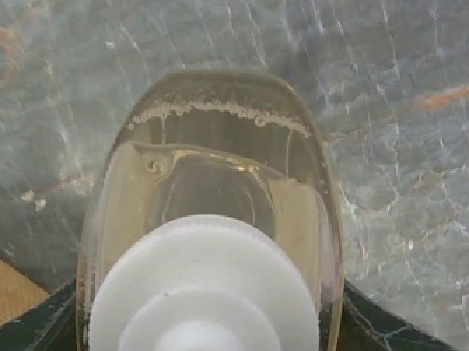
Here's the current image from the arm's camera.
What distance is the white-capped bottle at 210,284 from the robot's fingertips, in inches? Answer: 2.4 inches
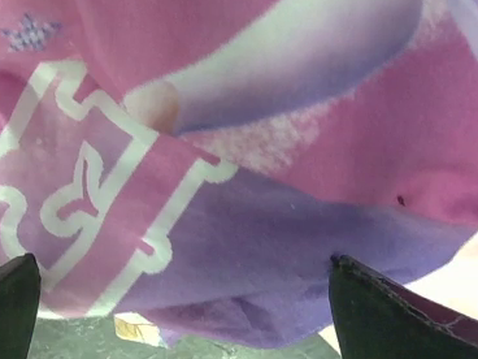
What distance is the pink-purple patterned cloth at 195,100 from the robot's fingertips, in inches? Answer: 2.1 inches
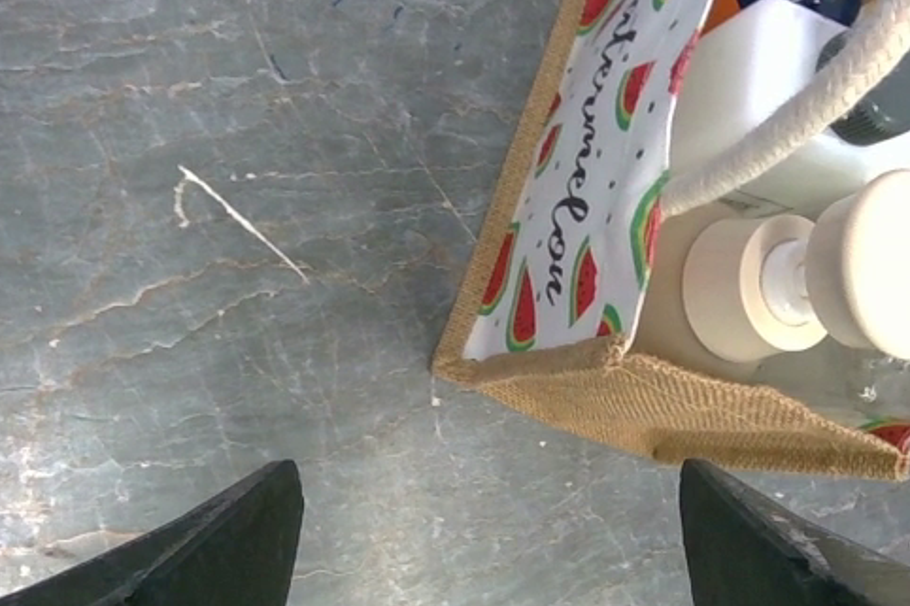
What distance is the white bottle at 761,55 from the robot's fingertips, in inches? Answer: 6.3 inches
